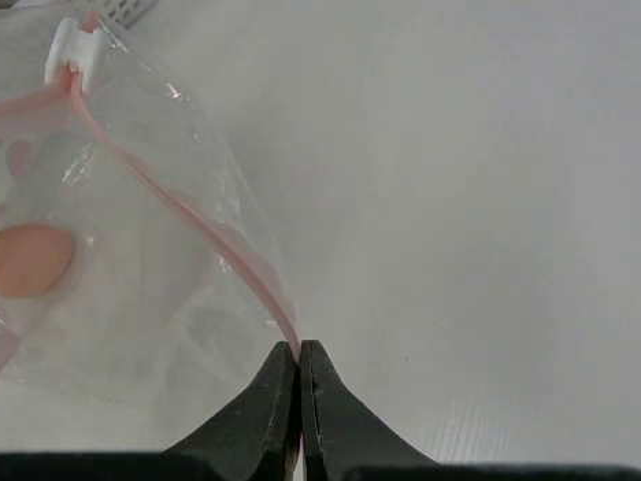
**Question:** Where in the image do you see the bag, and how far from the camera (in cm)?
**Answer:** (81,317), 34.3cm

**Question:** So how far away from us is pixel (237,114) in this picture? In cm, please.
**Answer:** Approx. 39.8cm.

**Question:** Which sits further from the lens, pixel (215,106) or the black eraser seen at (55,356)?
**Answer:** Not visible.

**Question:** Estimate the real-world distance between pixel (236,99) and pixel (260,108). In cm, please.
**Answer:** Approx. 2.0cm.

